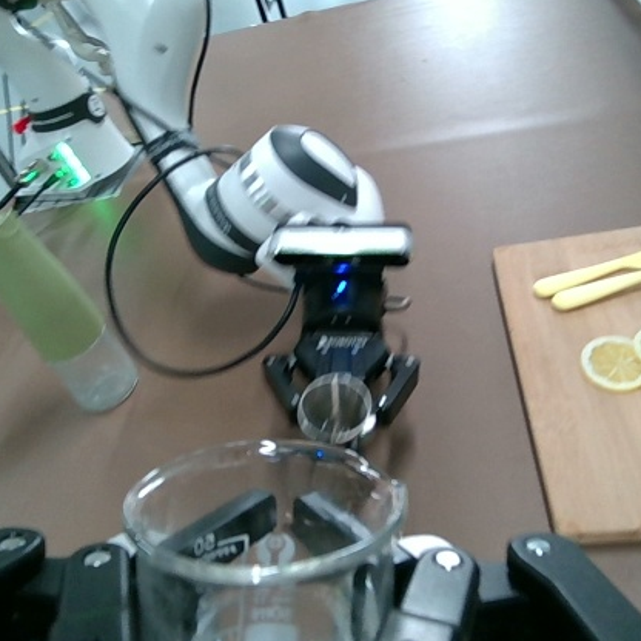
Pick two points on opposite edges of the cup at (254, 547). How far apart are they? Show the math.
True span ≈ 4.5 cm
Opposite edges: (136, 547), (392, 547)
Apparent span = 392 − 136 = 256 px
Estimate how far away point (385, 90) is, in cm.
108.7
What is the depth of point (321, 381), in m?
0.448
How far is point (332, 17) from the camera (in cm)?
148.0
